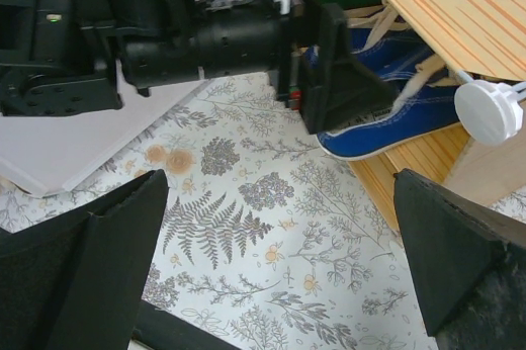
<question>Estimate the camera's range to the white knob at (490, 110).
A. 11 inches
B. 22 inches
C. 8 inches
D. 16 inches</question>
<answer>C</answer>
<question>3 inches wide hole, the white knob at (490, 110) pass or not
A. Yes
B. No</question>
<answer>A</answer>
